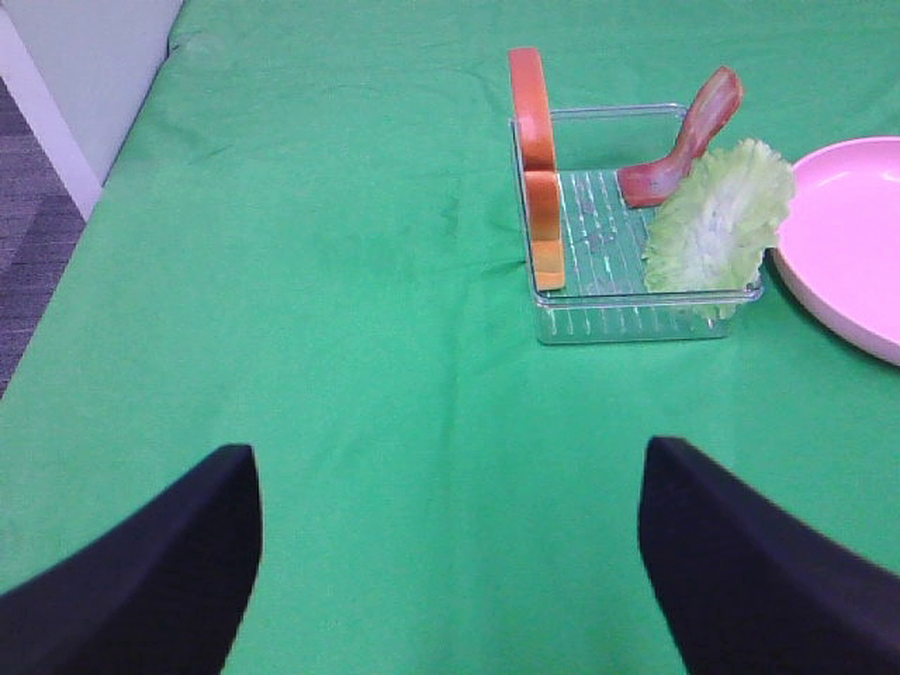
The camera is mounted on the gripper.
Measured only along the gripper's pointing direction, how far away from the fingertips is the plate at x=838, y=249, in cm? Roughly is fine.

35

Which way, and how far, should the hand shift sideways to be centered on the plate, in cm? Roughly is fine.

right 27

